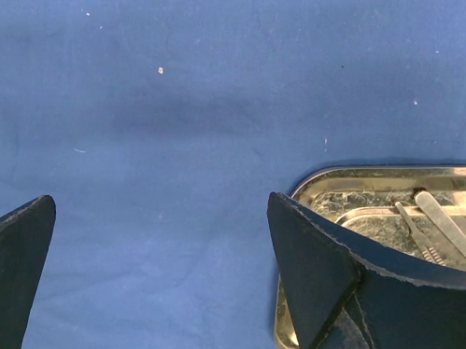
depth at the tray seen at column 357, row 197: 24.4 centimetres
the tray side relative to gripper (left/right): right
